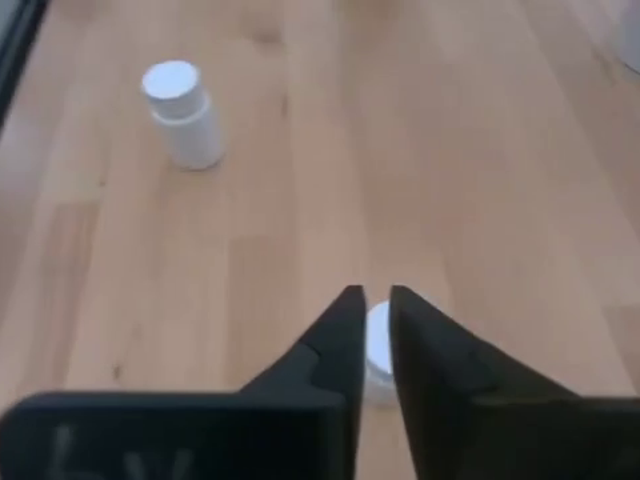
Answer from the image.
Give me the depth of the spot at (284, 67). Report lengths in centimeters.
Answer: 38.0 centimeters.
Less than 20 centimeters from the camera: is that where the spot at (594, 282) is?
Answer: No.
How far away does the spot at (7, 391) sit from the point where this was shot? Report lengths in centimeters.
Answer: 25.0 centimeters.
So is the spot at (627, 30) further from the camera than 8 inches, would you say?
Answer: Yes.
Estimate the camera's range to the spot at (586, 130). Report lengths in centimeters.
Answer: 33.7 centimeters.
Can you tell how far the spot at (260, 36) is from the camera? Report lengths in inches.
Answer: 15.8 inches.
